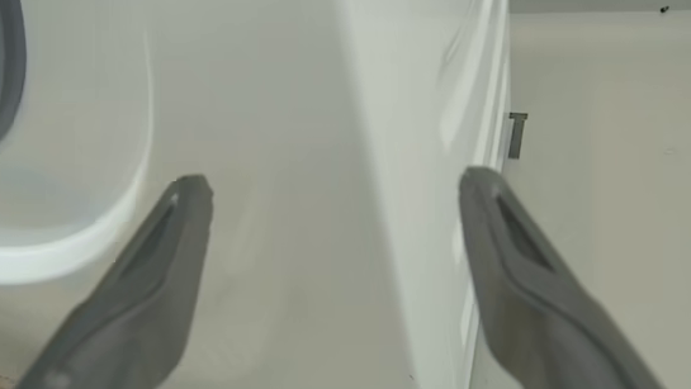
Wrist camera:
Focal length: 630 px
Along the viewing direction, how far away is point [55, 5]? A rough figure will do.
Answer:
Around 23 cm.
I want to know how far point [313, 93] is from the camera. A rough figure will do.
Answer:
Around 20 cm.
How far do you reckon point [412, 231] is from point [596, 274]? A rough figure will do.
Answer:
Around 38 cm.
